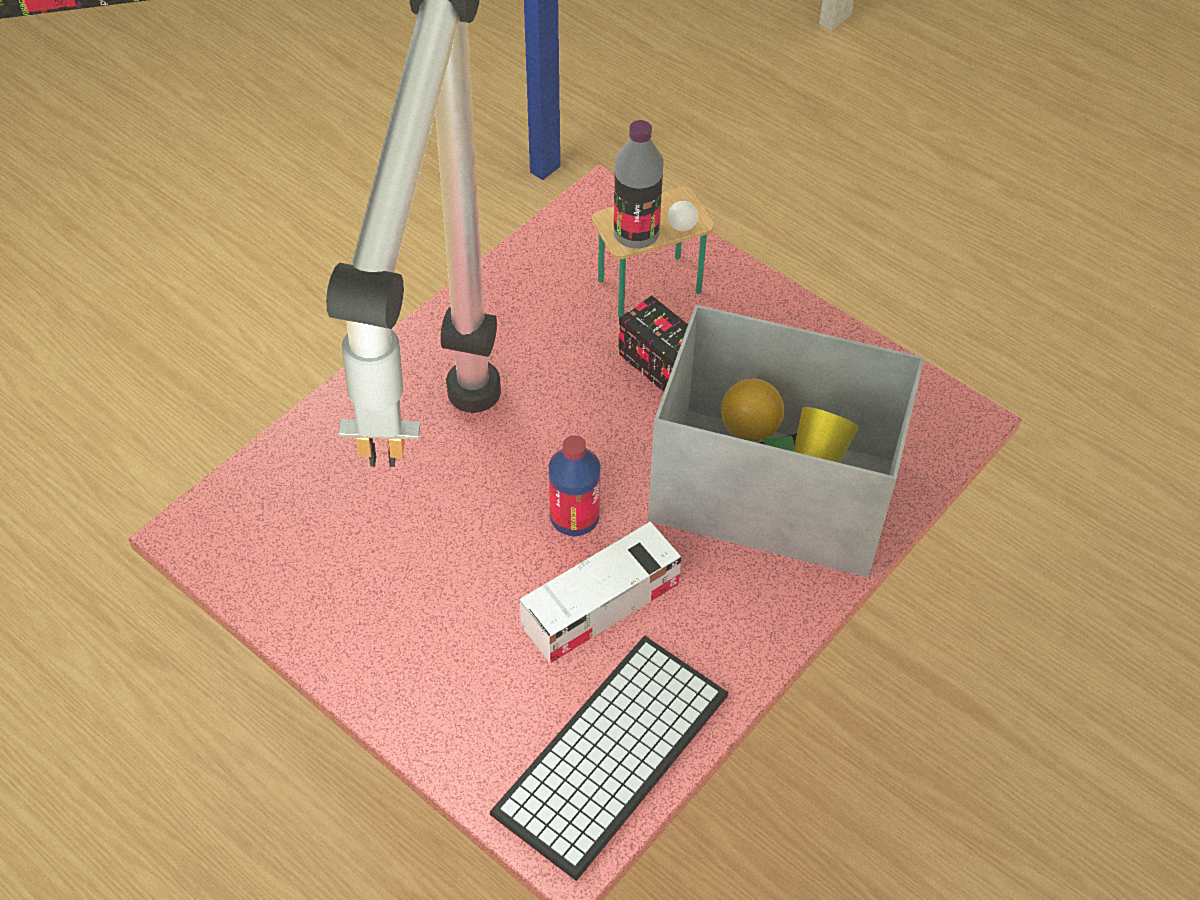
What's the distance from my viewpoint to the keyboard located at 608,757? Around 1.83 m.
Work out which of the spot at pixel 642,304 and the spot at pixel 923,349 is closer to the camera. The spot at pixel 642,304.
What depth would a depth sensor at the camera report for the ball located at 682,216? Around 2.15 m.
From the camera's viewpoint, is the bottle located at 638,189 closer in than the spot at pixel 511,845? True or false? False.
